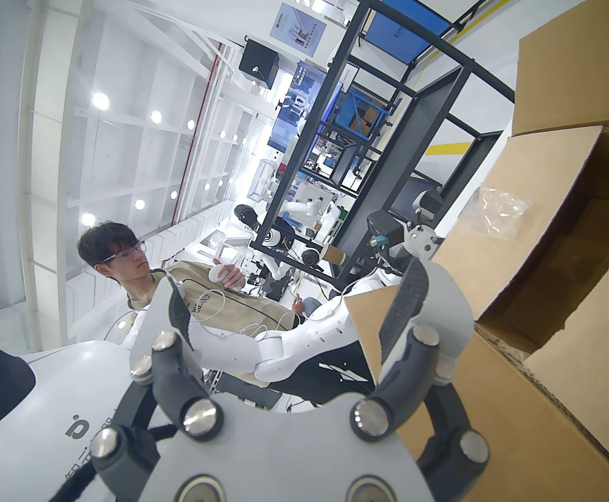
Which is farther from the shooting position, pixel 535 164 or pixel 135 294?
pixel 135 294

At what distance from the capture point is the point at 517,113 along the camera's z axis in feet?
0.85

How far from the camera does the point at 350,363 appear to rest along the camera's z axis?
44.49 inches

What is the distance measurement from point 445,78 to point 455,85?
113mm

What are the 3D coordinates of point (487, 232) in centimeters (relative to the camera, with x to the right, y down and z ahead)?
(23.1, -3.2, 26.5)

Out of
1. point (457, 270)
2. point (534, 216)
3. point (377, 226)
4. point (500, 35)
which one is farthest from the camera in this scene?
point (500, 35)

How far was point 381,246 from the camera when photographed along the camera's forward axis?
14.90 inches

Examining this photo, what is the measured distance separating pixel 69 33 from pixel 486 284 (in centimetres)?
316.9

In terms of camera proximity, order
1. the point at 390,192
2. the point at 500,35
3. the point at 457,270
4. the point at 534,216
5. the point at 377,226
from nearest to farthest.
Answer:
the point at 534,216 → the point at 457,270 → the point at 377,226 → the point at 390,192 → the point at 500,35

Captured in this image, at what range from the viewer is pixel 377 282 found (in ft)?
1.52

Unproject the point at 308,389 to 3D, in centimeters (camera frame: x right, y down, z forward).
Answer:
(5.4, 56.0, 99.8)

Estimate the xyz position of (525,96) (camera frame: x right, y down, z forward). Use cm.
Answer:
(28.3, -20.1, 24.4)

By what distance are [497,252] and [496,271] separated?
22 mm

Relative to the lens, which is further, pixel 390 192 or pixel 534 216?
pixel 390 192

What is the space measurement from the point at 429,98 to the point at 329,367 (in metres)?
1.22

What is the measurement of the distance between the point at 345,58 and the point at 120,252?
0.92 metres

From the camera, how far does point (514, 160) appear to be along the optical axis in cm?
26.3

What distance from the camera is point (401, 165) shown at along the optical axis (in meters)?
0.77

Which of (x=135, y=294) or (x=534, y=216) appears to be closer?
(x=534, y=216)

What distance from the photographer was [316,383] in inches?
39.58

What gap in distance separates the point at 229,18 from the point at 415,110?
10.141 feet

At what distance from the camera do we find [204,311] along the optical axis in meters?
0.83

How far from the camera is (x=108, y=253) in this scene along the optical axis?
0.74 m
